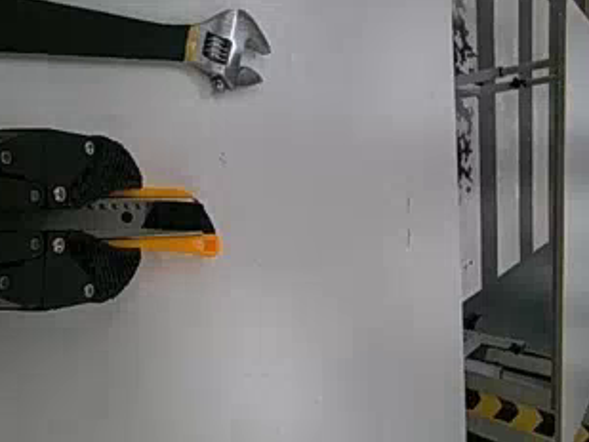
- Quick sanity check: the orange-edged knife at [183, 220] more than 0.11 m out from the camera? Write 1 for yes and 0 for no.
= 1
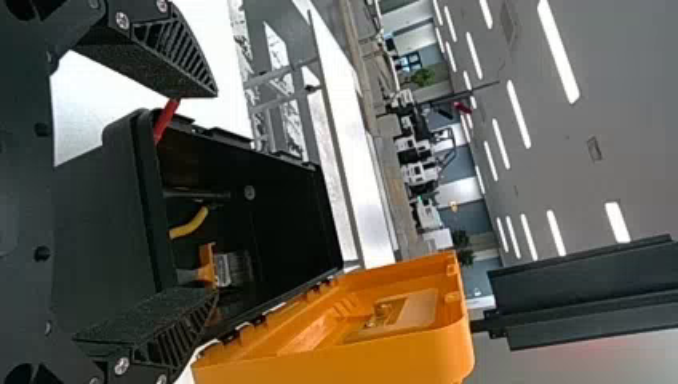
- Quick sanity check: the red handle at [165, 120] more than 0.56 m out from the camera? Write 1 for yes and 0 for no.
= 0
